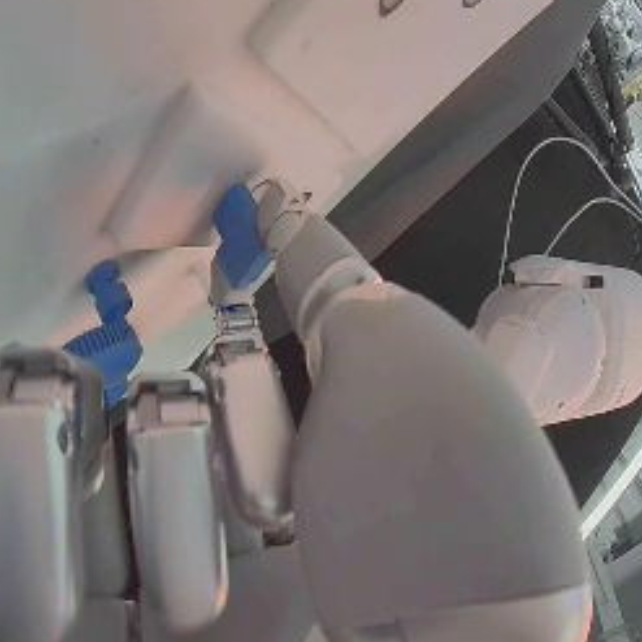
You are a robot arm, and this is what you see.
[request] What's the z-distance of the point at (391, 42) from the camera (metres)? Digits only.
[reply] 0.112
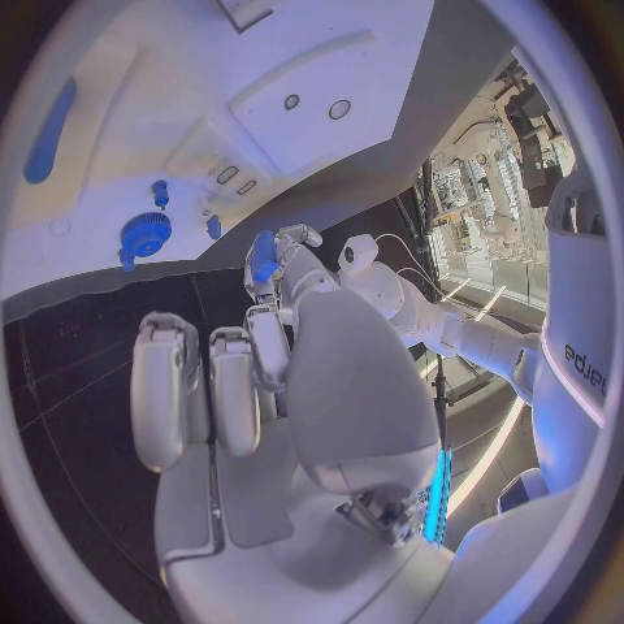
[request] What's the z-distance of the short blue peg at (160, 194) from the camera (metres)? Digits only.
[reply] 0.111
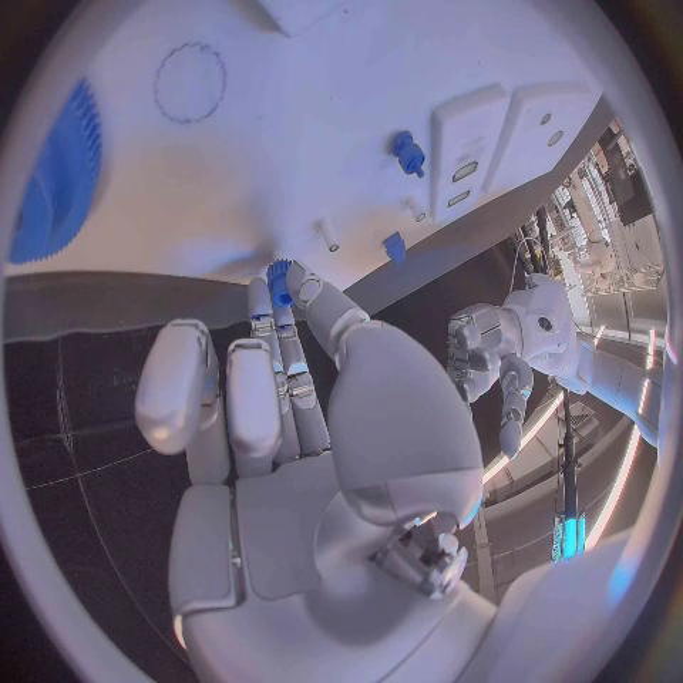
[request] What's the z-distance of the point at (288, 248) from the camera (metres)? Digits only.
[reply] 0.138
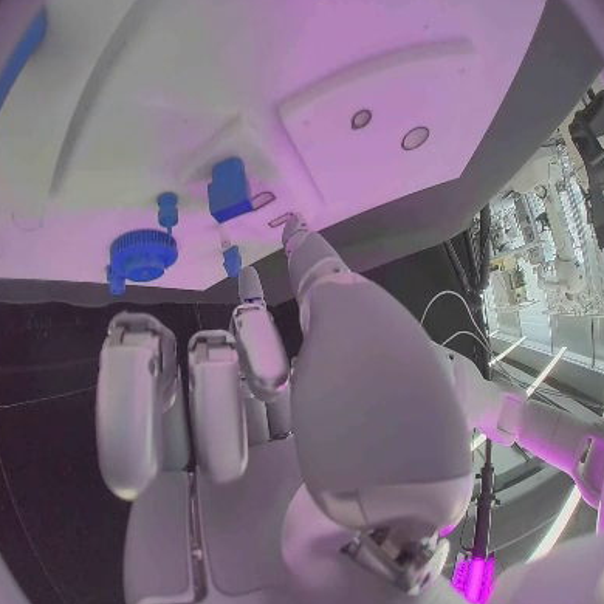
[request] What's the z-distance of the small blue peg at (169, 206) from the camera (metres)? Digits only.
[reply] 0.118
